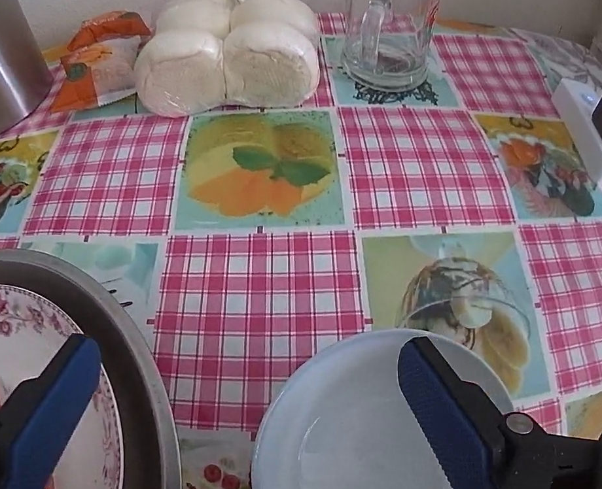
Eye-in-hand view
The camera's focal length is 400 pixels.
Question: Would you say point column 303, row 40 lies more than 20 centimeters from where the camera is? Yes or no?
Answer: Yes

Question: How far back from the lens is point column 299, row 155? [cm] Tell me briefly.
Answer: About 29.2 centimeters.

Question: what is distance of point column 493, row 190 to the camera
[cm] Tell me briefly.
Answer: I'd estimate 27.9 centimeters.

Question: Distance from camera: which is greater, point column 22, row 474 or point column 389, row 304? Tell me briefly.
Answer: The farther one is point column 389, row 304.

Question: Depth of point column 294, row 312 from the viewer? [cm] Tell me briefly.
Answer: 23.3 centimeters, roughly.

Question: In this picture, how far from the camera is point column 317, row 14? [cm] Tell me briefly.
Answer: Roughly 42.1 centimeters from the viewpoint.

